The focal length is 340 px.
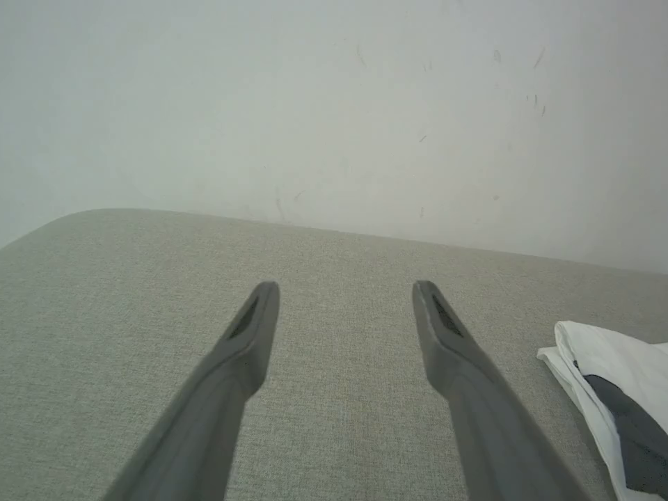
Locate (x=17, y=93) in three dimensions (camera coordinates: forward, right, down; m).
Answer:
(0.573, -0.528, -0.262)

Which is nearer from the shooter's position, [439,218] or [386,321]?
[386,321]

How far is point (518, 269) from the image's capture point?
407 millimetres

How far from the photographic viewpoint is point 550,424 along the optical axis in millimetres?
227

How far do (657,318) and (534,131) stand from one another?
0.325 meters

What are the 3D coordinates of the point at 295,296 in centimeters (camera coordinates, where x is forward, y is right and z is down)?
(33.2, -3.7, 4.4)

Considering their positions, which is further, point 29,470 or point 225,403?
point 29,470

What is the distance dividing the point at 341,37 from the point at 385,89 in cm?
9.7

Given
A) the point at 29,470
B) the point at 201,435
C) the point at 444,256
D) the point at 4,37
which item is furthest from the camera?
the point at 4,37

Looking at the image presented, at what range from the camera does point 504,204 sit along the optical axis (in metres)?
0.595

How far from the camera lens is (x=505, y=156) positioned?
550 millimetres

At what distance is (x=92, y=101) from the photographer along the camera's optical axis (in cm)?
56.8

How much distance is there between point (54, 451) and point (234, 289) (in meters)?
0.170

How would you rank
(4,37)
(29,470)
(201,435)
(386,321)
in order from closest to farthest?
(201,435) < (29,470) < (386,321) < (4,37)

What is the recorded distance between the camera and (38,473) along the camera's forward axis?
193 millimetres

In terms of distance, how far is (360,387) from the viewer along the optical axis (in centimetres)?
24.4

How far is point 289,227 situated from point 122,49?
1.248ft

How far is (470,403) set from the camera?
6.4 cm

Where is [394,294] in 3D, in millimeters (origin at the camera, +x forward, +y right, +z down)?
(341, 60, 44)

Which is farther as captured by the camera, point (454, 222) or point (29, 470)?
point (454, 222)

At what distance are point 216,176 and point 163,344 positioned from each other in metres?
0.410

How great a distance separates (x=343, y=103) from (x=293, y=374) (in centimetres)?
42.8

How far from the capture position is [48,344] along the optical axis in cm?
26.8
